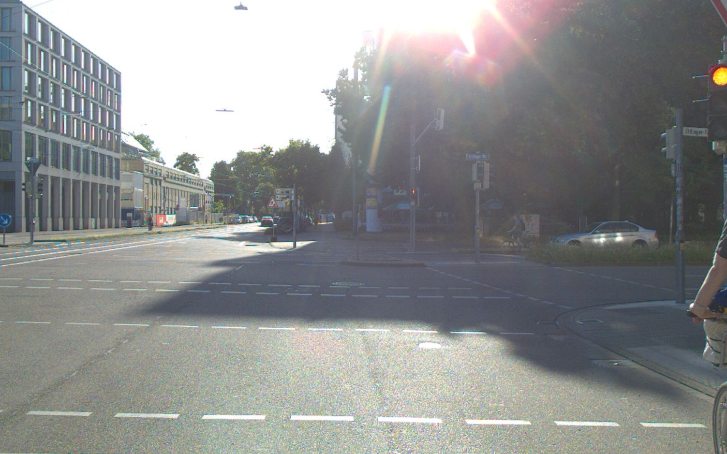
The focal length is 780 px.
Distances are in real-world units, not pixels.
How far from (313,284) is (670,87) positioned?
1283 inches

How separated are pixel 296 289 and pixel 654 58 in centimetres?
3354

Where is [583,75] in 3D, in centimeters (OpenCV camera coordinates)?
(1252, -822, 4453)

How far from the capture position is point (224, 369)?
815 centimetres

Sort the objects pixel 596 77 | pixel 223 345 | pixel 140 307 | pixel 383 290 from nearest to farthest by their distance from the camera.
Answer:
pixel 223 345, pixel 140 307, pixel 383 290, pixel 596 77

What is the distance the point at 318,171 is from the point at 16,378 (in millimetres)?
68653

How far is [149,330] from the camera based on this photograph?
1085 centimetres

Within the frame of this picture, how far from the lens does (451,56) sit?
44131 millimetres

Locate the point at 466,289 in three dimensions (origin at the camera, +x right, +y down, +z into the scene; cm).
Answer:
(235, 136, 1787)

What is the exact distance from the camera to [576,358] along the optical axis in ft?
31.0

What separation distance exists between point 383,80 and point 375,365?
4741 centimetres

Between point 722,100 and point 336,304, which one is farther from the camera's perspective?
point 336,304

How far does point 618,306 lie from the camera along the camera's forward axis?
14.5m

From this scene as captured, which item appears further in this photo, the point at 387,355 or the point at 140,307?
the point at 140,307

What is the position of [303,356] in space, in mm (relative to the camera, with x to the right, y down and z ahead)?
(-701, 1440, 9119)

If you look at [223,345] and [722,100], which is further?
[223,345]

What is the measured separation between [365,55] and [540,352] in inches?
1695

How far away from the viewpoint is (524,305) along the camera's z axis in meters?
14.9

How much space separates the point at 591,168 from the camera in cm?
5037

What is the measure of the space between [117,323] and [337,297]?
5465mm

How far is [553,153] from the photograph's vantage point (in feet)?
139

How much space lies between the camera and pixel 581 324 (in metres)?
12.2

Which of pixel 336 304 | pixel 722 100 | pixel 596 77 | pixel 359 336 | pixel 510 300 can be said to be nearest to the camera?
pixel 722 100
